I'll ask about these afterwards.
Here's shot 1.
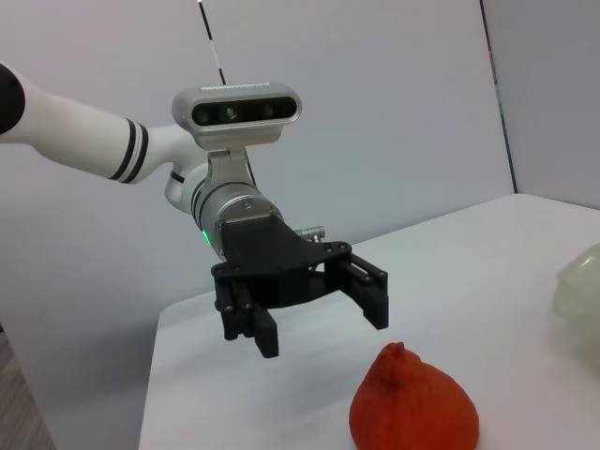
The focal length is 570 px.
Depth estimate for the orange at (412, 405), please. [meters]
approximately 0.365 m
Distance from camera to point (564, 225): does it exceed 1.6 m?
no
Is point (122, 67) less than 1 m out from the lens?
yes
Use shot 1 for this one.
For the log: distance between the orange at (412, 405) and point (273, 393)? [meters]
approximately 0.188 m
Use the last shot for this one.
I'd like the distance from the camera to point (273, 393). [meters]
approximately 0.521 m
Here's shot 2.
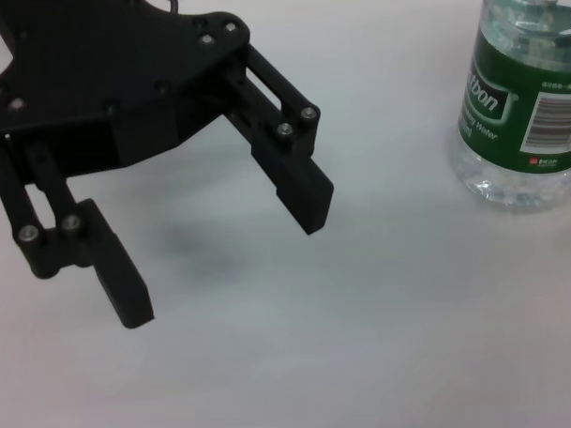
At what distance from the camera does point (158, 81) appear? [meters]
approximately 0.160 m
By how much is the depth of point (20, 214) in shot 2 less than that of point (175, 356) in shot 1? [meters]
0.521 m
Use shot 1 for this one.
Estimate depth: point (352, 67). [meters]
approximately 0.850 m
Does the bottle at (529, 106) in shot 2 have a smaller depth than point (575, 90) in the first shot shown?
yes
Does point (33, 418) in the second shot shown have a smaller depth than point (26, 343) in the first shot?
yes
